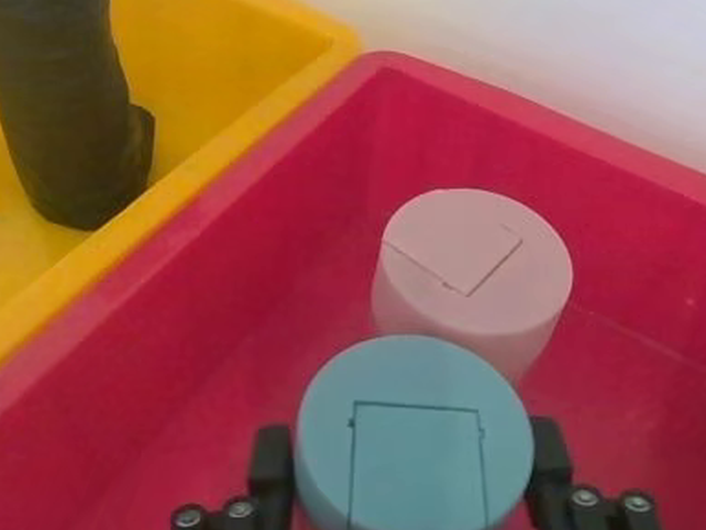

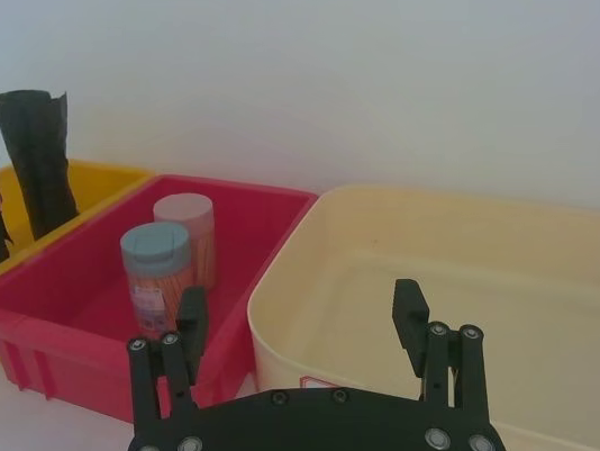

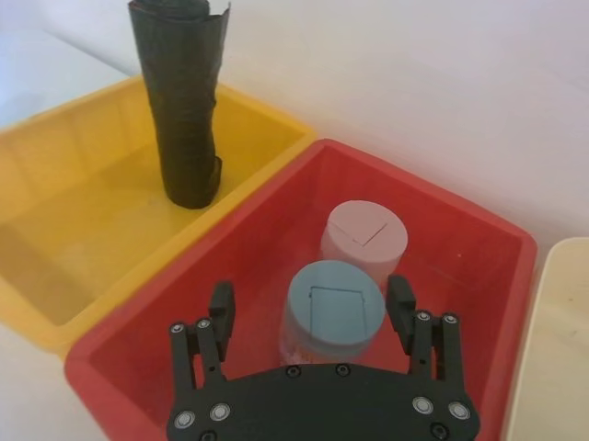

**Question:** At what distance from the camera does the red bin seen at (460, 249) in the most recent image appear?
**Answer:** 0.272m

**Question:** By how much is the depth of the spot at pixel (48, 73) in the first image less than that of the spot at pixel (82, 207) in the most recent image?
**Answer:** 0.075m

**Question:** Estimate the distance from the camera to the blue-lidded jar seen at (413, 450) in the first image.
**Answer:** 0.149m

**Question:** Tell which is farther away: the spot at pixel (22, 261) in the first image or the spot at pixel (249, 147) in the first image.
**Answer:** the spot at pixel (22, 261) in the first image

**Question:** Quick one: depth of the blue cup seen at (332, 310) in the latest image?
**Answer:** 0.171m

